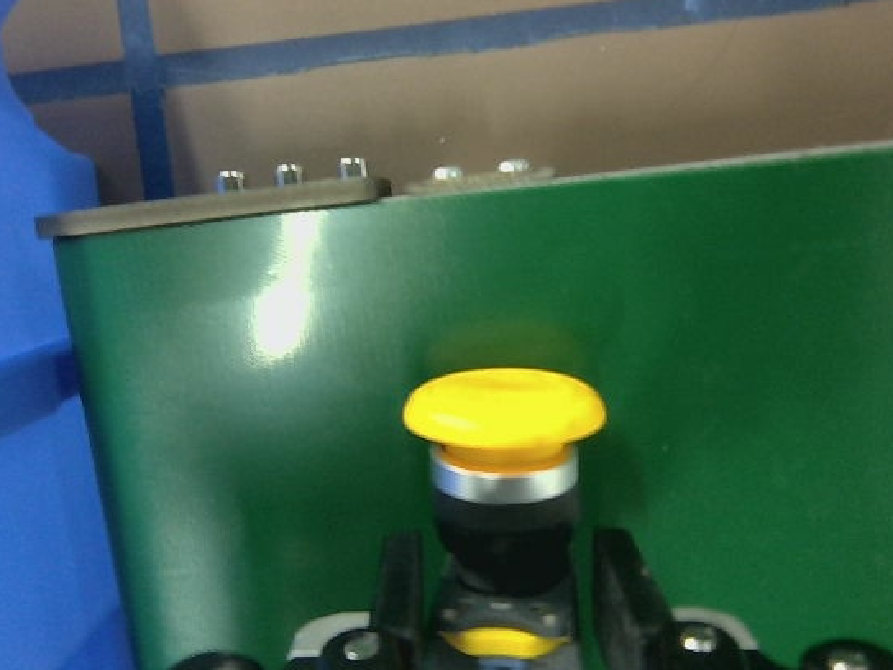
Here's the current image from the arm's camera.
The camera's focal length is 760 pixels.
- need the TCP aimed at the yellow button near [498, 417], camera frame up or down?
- Up
